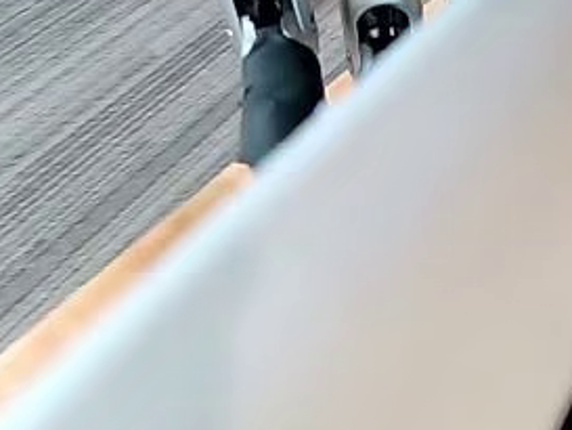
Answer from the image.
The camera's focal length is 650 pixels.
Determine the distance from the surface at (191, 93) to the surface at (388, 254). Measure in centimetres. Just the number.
69.2

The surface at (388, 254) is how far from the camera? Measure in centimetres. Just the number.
4.6

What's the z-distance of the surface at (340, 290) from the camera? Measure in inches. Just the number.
1.8

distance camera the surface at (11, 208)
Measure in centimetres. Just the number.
64.6

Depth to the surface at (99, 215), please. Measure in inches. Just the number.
25.5

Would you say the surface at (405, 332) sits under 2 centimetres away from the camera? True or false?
false

